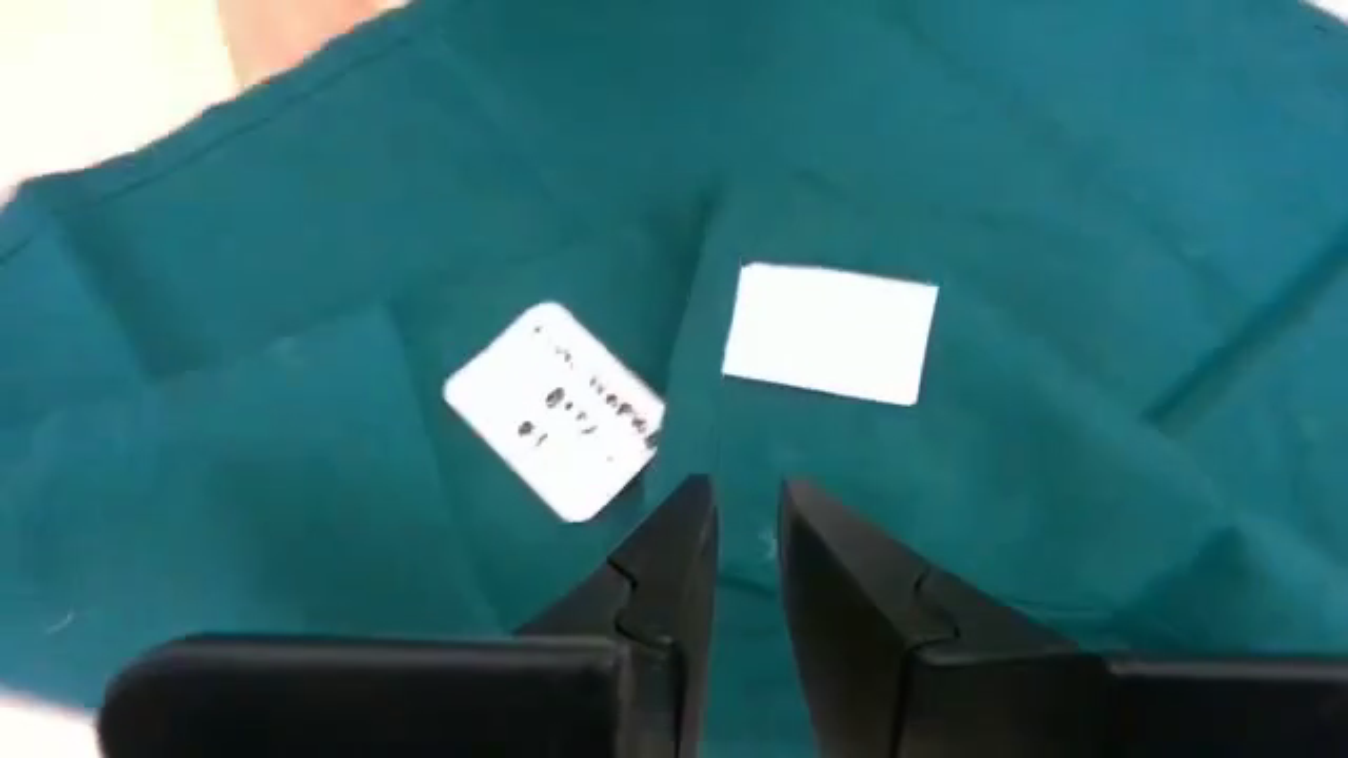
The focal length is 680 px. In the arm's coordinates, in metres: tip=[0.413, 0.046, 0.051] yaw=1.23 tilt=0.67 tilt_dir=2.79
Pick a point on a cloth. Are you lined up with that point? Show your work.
Cloth: pixel (517, 154)
Spot straight below the gripper: (723, 537)
Gap right in the image: about -0.056 m
Gap up in the image: about 0.107 m
Image right, in the arm's axes = (cos(yaw), sin(yaw)) = (cos(1.23), sin(1.23)) = (0.334, 0.942)
Image up, in the arm's axes = (-sin(yaw), cos(yaw)) = (-0.942, 0.334)
Move = gap right * image right + gap up * image up = -0.056 * (0.334, 0.942) + 0.107 * (-0.942, 0.334) = (-0.119, -0.017) m
Goal = tip + move = (0.413, 0.046) + (-0.119, -0.017) = (0.294, 0.029) m
Length of the move = sqrt((-0.119)^2 + (-0.017)^2) = 0.120 m
Lined up (within 0.02 m)? 0.120 >= 0.02, so no
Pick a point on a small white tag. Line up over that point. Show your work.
Small white tag: pixel (554, 403)
Spot straight below the gripper: (723, 537)
Gap right in the image: about -0.042 m
Gap up in the image: about 0.034 m
Image right, in the arm's axes = (cos(yaw), sin(yaw)) = (cos(1.23), sin(1.23)) = (0.334, 0.942)
Image up, in the arm's axes = (-sin(yaw), cos(yaw)) = (-0.942, 0.334)
Move = gap right * image right + gap up * image up = -0.042 * (0.334, 0.942) + 0.034 * (-0.942, 0.334) = (-0.046, -0.028) m
Goal = tip + move = (0.413, 0.046) + (-0.046, -0.028) = (0.367, 0.018) m
Length of the move = sqrt((-0.046)^2 + (-0.028)^2) = 0.054 m
Lined up already (within 0.02 m)? 0.054 >= 0.02, so no
